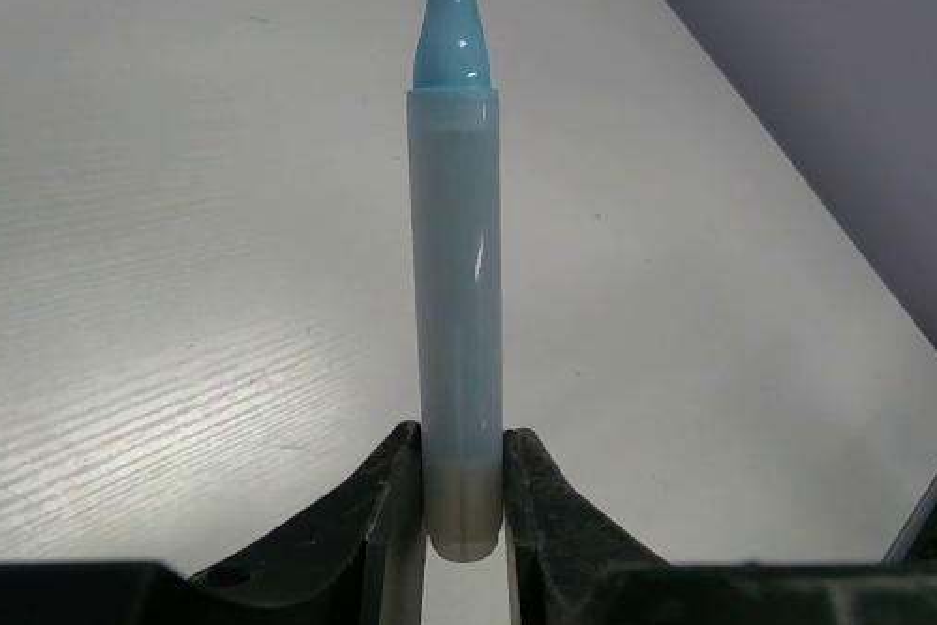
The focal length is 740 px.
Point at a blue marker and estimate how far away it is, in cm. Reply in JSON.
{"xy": [455, 100], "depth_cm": 10.7}
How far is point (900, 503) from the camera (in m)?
0.50
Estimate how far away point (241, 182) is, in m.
0.34
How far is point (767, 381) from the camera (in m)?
0.48
